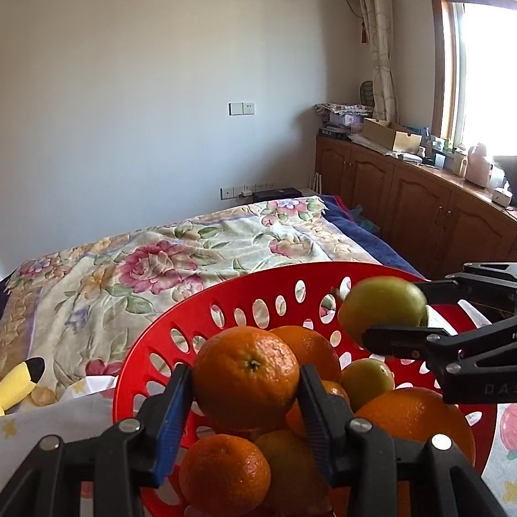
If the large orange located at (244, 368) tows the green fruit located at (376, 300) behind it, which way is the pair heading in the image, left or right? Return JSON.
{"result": "left"}
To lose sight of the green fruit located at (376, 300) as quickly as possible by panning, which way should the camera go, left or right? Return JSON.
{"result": "left"}
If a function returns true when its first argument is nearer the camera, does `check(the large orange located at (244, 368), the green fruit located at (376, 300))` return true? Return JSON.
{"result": "yes"}
